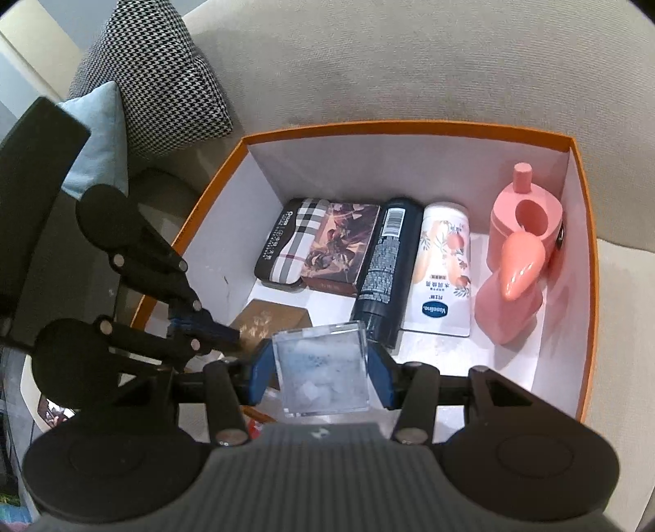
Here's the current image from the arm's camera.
**I want to know how far the picture box at pixel <338, 249> is from the white lotion tube at pixel <442, 269>. Measure in cm.**
9.7

**I want to know how far the pink cup at pixel <528, 212> is from the spot at <483, 320>. Measure in cm.**
8.7

**I want to know how far the plaid case at pixel <293, 241> is from the black bottle at pixel <387, 261>. Measure in cm.**
10.8

**I want to know how far the spot at <188, 255> is from the spot at <441, 193>. Measure in cm.**
23.0

**I want to know how far the spot at <203, 344> is from the pink pump bottle at pixel <516, 294>. Measure in cm.**
18.3

**I want to know how far the orange box at pixel <581, 228> is from the spot at <565, 397>. Measure in cm.**
9.4

**For the pink cup at pixel <528, 212> and the spot at <441, 193>, which is farther from the camera?**
spot at <441, 193>

